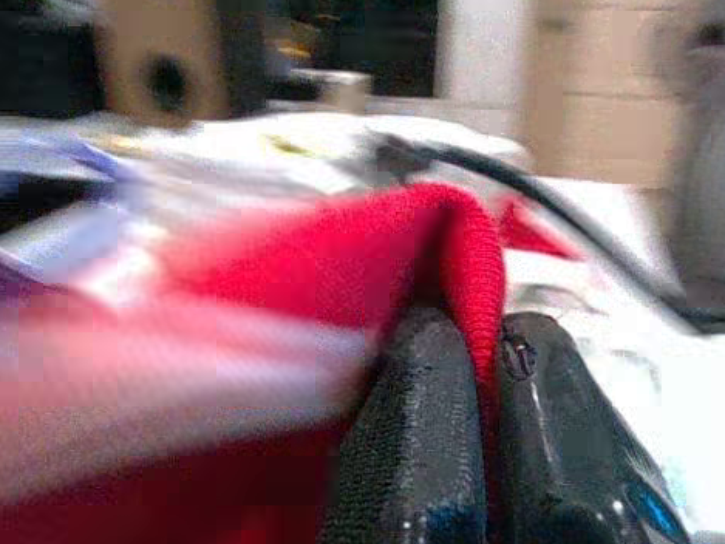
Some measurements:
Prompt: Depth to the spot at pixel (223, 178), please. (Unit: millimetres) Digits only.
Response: 379

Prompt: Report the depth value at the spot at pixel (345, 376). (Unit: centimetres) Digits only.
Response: 7.7

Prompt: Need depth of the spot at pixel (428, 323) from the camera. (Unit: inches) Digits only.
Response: 3.0

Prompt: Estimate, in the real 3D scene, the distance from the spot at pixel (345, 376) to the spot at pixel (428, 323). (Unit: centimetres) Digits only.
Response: 1.2

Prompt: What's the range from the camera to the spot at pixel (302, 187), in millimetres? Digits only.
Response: 389

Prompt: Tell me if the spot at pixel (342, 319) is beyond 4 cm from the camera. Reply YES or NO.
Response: YES

